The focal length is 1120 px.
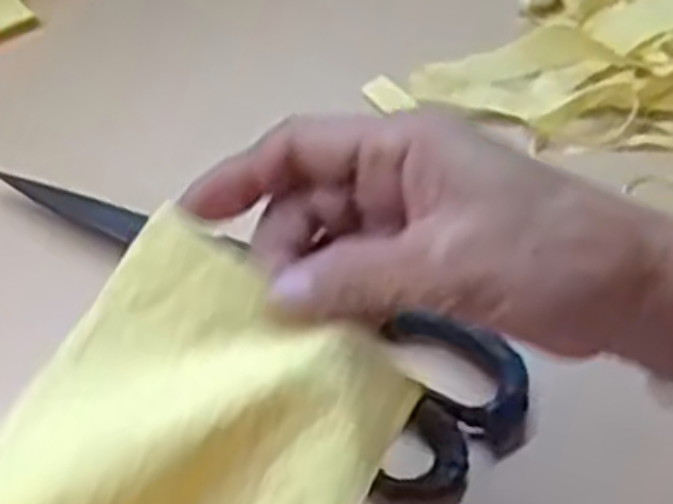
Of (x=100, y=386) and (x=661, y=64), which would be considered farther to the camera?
(x=661, y=64)

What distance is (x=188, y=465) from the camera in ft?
0.964

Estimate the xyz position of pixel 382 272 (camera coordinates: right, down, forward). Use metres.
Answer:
(0.012, 0.006, 0.300)

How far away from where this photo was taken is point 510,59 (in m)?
0.536

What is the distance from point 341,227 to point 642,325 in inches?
3.48

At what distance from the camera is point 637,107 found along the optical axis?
527 mm

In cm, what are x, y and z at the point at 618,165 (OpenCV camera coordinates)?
(12.3, -3.8, 50.8)

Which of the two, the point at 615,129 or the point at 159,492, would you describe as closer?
the point at 159,492

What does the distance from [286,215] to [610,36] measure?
30.1 centimetres

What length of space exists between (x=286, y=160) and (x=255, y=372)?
61 mm

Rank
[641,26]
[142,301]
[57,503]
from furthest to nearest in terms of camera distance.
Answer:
[641,26] > [142,301] > [57,503]

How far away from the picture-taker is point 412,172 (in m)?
0.311

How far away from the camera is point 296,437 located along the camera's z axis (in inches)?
11.96

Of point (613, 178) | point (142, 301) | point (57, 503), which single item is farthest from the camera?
point (613, 178)

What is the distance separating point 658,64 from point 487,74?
0.250 ft

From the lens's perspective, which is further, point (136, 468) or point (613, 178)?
point (613, 178)

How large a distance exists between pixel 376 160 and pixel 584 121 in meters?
0.234

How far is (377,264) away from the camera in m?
0.301

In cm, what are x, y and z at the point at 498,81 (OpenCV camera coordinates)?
(7.5, -7.9, 53.5)

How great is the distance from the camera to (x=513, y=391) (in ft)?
1.318

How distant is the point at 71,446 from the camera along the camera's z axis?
0.923ft

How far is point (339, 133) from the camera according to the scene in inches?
12.44

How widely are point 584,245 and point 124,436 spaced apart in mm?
128
